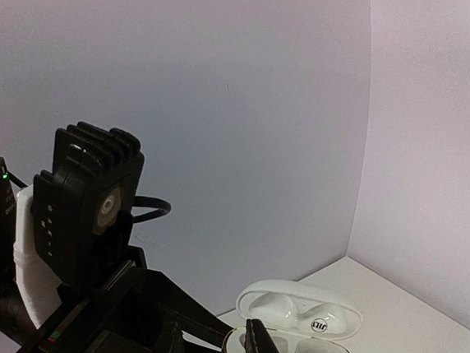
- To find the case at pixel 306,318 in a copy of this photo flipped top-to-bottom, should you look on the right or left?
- right
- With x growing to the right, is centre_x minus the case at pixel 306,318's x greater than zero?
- no
